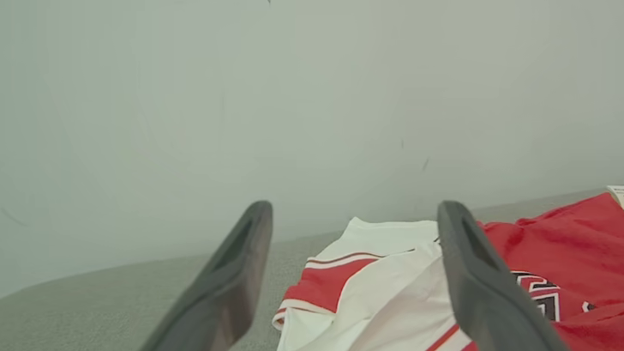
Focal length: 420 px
The spot at pixel (619, 249) — depth (mm)? Digits only.
=> 297
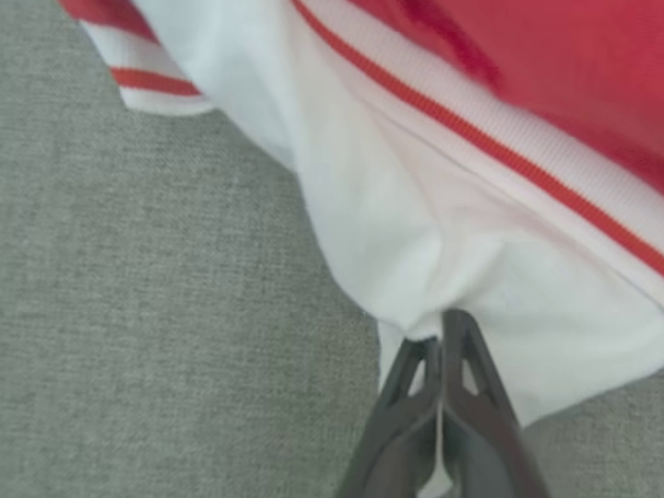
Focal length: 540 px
The spot at pixel (161, 247) — depth (mm)? Digits only.
=> 127
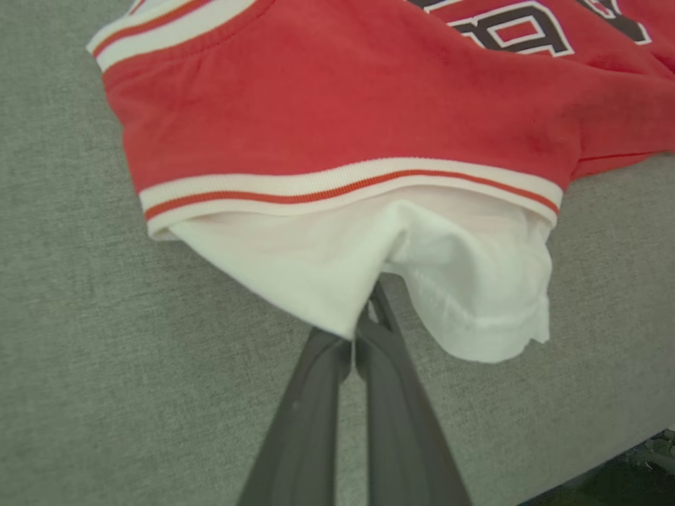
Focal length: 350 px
The spot at pixel (126, 172) — depth (mm)? Digits only.
=> 123
